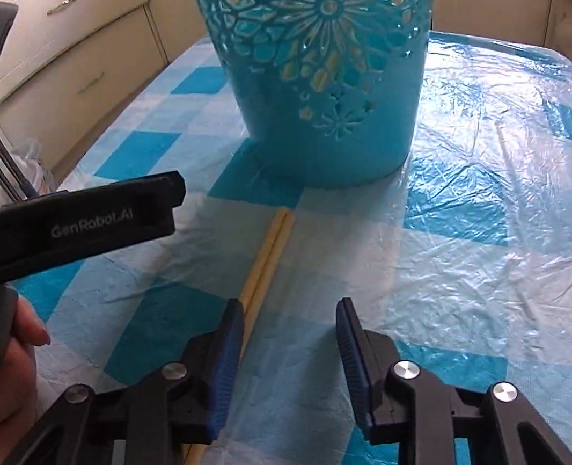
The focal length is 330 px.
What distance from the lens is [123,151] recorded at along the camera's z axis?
0.234m

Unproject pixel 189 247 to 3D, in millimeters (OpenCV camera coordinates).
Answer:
(-50, 8, 165)

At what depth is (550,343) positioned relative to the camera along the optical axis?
0.100 meters

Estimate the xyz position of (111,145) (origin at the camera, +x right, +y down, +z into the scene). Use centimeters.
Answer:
(-14.8, -7.3, 24.5)

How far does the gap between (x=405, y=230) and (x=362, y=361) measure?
85 millimetres

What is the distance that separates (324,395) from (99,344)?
10.8cm

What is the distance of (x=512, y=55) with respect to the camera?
0.821 feet

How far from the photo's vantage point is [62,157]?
97.0cm

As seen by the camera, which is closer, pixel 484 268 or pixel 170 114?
pixel 484 268

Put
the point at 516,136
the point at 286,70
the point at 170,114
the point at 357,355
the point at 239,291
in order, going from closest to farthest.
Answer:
the point at 357,355 → the point at 286,70 → the point at 239,291 → the point at 516,136 → the point at 170,114

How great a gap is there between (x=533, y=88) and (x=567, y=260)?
0.188 meters

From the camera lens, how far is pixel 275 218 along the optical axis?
0.167 meters

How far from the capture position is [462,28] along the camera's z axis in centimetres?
73.6

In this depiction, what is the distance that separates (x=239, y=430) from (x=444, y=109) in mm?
232

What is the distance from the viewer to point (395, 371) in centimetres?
7.6

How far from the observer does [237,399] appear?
0.113 meters

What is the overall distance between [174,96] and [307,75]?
0.203 meters

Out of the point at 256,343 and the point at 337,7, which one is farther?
the point at 256,343

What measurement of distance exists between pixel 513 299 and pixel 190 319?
0.473 feet

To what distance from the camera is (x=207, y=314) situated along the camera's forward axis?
139mm

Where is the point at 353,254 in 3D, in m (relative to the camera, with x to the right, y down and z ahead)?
(0.031, 0.010, 0.148)

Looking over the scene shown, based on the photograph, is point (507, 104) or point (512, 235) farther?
point (507, 104)

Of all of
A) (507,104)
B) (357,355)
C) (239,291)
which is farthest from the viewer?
(507,104)
